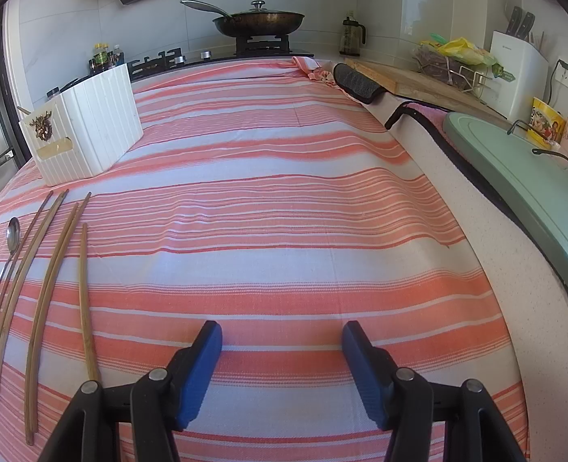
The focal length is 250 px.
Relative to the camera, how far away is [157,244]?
161 millimetres

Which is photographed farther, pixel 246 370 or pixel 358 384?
pixel 246 370

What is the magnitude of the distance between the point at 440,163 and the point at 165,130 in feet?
1.128

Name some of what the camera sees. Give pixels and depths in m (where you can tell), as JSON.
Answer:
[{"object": "holder", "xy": [87, 140], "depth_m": 0.213}, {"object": "pan", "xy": [261, 21]}, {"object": "green board", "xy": [536, 198]}, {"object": "spoon", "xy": [12, 234]}, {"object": "chopsticks", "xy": [50, 287]}]

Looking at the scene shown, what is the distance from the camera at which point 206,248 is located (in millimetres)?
157

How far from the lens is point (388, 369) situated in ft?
0.237

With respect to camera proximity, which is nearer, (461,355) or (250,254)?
(461,355)

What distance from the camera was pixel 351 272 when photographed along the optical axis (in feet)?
0.463

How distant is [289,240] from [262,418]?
106mm

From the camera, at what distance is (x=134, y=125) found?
292 mm

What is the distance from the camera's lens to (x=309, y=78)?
21.06 inches

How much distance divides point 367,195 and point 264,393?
15.8 cm

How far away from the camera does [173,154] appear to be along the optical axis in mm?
257

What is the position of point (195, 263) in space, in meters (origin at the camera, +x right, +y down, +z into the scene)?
(-0.055, 0.020, 0.149)

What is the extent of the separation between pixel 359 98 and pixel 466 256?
0.303 metres

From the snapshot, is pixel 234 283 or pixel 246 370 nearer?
pixel 246 370

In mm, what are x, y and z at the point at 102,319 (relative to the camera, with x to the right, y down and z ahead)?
(-112, 51, 117)

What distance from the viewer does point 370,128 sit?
29.3 cm
